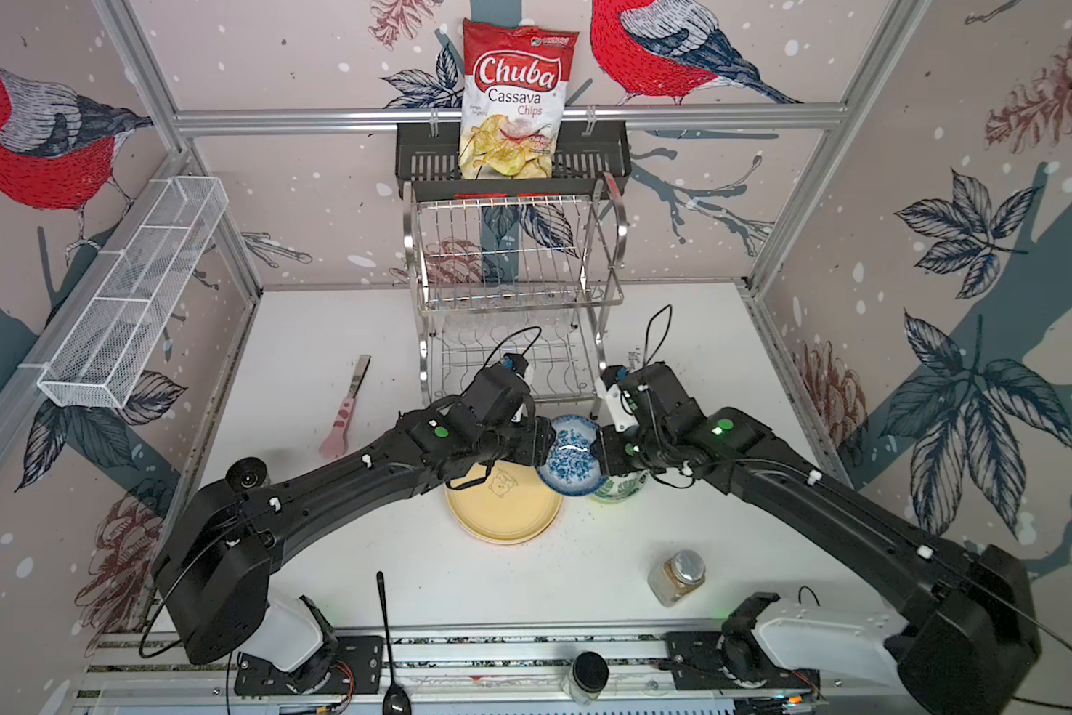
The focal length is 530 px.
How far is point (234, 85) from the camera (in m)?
0.918
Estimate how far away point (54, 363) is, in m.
0.656
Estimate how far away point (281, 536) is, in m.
0.440
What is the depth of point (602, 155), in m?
0.966
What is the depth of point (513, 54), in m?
0.832
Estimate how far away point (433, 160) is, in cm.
96.4
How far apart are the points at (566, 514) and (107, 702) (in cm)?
70.5
